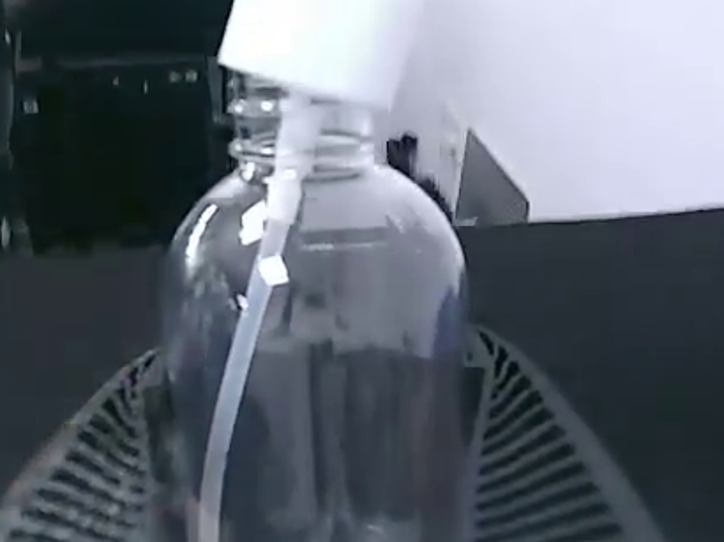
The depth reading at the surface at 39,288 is 383 mm.
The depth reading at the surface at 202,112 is 1572 mm.
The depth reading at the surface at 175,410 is 115 mm.
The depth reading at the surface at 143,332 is 356 mm.
